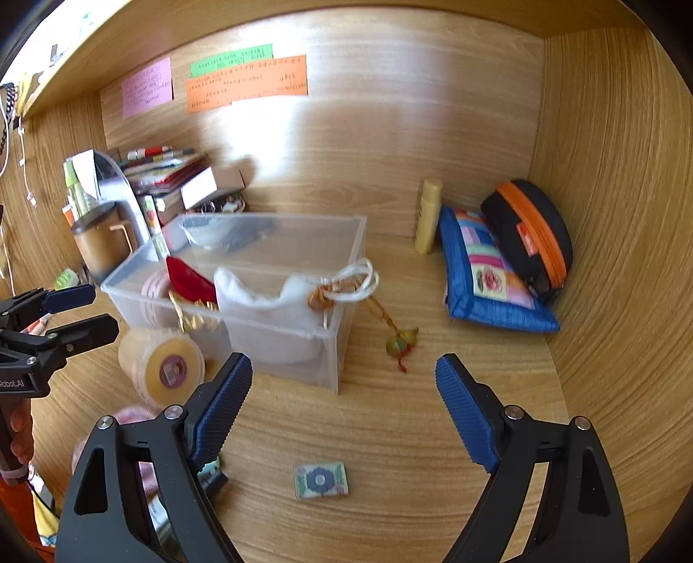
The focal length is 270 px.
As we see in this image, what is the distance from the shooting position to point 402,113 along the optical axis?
289mm

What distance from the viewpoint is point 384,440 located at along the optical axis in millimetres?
176

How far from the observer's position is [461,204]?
0.348 metres

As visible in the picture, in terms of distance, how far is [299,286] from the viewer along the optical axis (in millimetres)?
175

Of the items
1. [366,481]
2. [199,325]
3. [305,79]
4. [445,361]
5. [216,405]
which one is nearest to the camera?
[216,405]

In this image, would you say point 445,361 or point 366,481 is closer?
point 445,361

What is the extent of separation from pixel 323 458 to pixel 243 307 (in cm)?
12.1

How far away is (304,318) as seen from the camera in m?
0.166

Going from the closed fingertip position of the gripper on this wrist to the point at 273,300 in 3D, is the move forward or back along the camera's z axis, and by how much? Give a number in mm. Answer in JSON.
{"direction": "forward", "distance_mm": 29}

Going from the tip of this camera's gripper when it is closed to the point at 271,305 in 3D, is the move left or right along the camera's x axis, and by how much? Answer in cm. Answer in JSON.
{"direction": "left", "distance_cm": 4.3}

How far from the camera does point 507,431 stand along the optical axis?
0.203ft

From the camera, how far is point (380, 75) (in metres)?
0.258

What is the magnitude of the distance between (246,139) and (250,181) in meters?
0.071

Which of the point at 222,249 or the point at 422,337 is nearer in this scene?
the point at 422,337

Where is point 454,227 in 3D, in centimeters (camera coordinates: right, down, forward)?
(13.4, -7.2, 29.3)

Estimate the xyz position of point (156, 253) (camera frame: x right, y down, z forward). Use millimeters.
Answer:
(-235, -43, 278)

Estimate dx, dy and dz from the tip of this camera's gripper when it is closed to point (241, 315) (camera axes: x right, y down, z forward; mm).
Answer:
(-67, -19, 37)

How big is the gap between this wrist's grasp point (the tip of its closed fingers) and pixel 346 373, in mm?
102

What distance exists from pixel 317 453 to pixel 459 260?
21.6 cm

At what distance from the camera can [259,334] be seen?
0.174 metres

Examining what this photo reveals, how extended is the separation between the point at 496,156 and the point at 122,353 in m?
0.480

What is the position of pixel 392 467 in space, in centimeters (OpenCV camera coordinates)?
(3.6, 12.8, 15.8)

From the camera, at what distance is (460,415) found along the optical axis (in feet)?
0.270

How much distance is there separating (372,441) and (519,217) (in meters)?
0.244

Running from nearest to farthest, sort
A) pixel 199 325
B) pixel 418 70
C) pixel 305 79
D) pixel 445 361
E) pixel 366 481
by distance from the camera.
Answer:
1. pixel 445 361
2. pixel 366 481
3. pixel 199 325
4. pixel 418 70
5. pixel 305 79

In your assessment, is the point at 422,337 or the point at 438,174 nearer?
the point at 422,337

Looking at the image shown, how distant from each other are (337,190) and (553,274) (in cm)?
30.3
